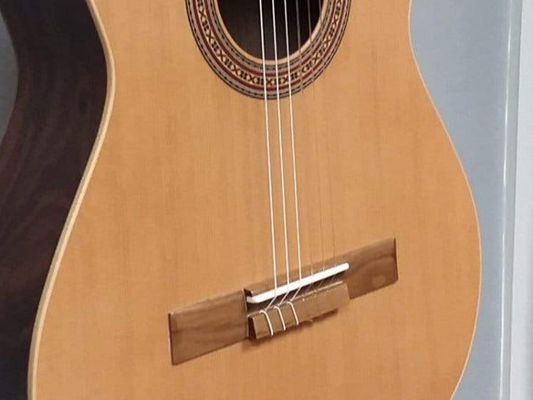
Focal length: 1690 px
- If I'm looking through this camera, how far away is the guitar bridge in inches?
- About 41 inches
- What's the z-distance of the guitar body from the camera in inches?
- About 40 inches
